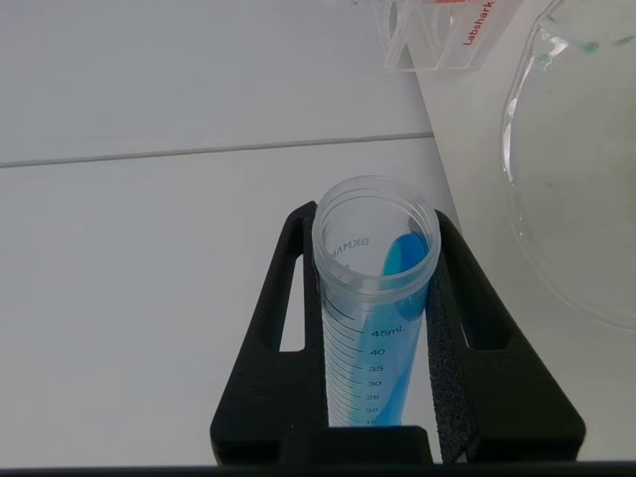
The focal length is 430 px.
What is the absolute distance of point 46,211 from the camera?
1.220ft

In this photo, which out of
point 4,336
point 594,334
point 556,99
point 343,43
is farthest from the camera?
point 343,43

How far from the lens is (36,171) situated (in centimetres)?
38.1

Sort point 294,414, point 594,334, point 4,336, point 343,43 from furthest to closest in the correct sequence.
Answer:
1. point 343,43
2. point 4,336
3. point 594,334
4. point 294,414

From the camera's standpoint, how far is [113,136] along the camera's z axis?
396 millimetres

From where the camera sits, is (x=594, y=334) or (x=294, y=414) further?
(x=594, y=334)

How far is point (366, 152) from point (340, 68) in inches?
3.81

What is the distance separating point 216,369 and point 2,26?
388 millimetres

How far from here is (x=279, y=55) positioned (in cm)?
43.5

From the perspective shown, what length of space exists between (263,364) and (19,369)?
34.4 cm

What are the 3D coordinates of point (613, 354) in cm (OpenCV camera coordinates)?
(17.6, 6.9, 24.6)

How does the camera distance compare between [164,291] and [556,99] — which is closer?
[556,99]

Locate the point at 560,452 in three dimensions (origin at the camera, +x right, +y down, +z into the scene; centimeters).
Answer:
(3.6, 3.2, 6.2)

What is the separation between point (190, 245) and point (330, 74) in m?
0.221

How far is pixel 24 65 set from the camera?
410 millimetres

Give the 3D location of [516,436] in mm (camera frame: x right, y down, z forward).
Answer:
(29, 29, 61)

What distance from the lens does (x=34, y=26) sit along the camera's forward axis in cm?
42.3

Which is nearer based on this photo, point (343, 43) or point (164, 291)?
point (164, 291)

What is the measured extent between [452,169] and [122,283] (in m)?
0.303

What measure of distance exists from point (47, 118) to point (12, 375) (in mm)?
224

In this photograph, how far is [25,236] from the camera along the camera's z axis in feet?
1.196

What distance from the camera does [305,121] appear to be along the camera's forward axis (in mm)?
416

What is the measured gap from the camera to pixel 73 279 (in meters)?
0.356
